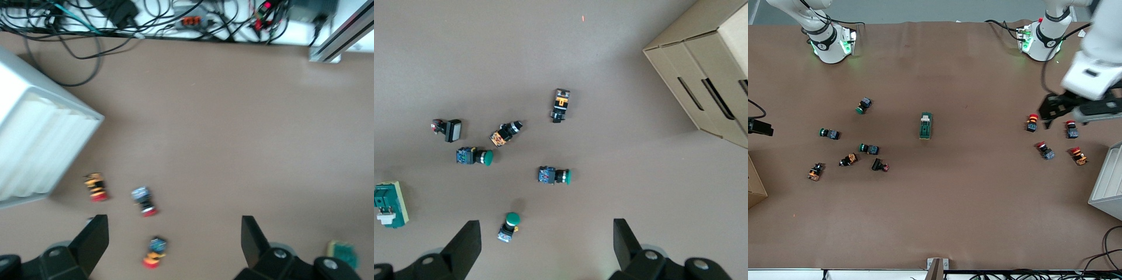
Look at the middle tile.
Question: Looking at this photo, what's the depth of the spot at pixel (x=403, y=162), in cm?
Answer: ~56 centimeters.

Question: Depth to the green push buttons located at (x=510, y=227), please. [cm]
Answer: ~59 centimeters.

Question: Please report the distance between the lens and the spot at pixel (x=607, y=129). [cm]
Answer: ~55 centimeters.

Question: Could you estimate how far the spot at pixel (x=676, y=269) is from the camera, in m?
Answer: ~0.10 meters.

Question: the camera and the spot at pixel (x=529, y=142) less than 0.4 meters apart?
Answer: No.

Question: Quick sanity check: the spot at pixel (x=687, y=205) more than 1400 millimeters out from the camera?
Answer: No.

